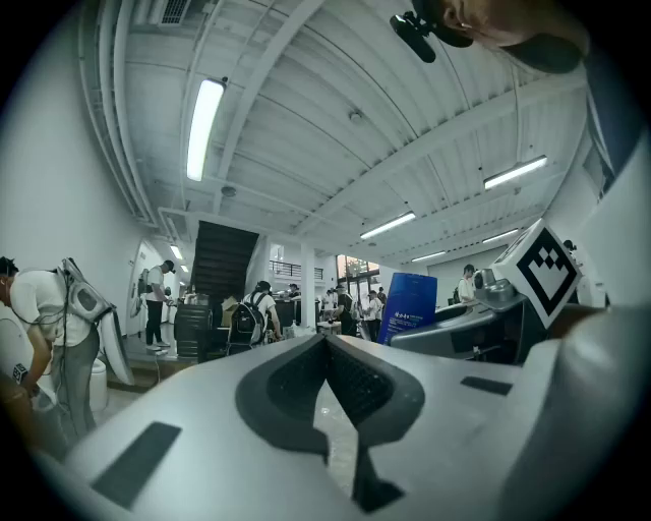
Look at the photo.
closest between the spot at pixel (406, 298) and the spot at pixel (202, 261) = spot at pixel (406, 298)
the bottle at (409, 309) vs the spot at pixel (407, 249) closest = bottle at (409, 309)
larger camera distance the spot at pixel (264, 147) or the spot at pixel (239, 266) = spot at pixel (239, 266)
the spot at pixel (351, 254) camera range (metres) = 4.2
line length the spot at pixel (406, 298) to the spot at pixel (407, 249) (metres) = 5.2
